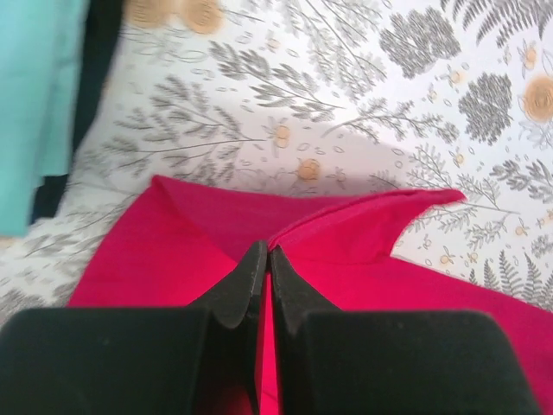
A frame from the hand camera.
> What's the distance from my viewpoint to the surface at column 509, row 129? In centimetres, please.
I'd say 31.5 centimetres.
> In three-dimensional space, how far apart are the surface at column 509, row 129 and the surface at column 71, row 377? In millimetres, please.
386 millimetres or so.
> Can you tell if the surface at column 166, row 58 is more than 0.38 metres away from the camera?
Nope
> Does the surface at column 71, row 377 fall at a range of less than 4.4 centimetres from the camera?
Yep
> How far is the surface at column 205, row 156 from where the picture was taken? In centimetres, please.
Its depth is about 26.4 centimetres.
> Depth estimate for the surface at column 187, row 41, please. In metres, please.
It's roughly 0.246 metres from the lens.
